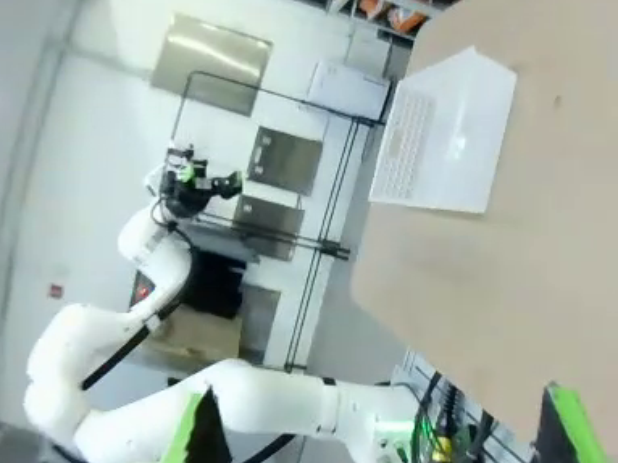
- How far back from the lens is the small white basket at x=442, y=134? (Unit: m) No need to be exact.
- 0.92 meters
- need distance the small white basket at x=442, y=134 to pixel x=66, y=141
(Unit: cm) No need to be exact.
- 359 centimeters
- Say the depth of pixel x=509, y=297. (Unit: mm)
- 620 millimeters
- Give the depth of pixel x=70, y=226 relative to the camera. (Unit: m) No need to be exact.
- 3.95 meters
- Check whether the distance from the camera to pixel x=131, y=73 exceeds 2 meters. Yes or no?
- yes
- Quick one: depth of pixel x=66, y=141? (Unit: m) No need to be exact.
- 3.90 meters
